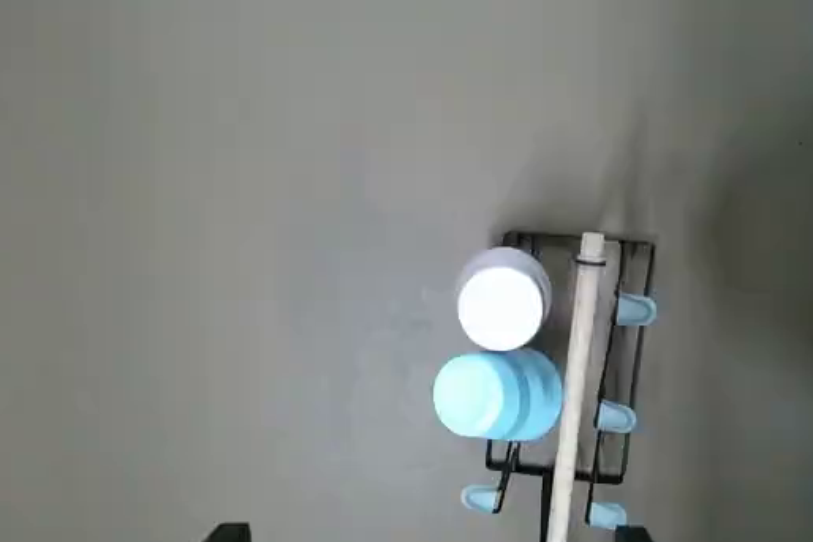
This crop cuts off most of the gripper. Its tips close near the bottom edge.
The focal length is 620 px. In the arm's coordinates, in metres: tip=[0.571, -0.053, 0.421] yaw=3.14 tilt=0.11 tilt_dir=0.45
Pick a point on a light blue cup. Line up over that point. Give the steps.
Light blue cup: pixel (489, 395)
Spot straight below the gripper: (501, 344)
Gap right in the picture ≈ -0.008 m
Gap up in the picture ≈ -0.035 m
Picture right, in the arm's axes = (cos(yaw), sin(yaw)) = (cos(3.14), sin(3.14)) = (-1.000, 0.002)
Picture up, in the arm's axes = (-sin(yaw), cos(yaw)) = (-0.002, -1.000)
Move = gap right × picture right + gap up × picture up = -0.008 × (-1.000, 0.002) + (-0.035) × (-0.002, -1.000) = (0.008, 0.035) m
New position = tip + move = (0.571, -0.053) + (0.008, 0.035) = (0.579, -0.018) m
Length of the move = √(0.008² + 0.035²) = 0.036 m
Lined up before moving (within 0.02 m)? 0.036 ≥ 0.02, so no
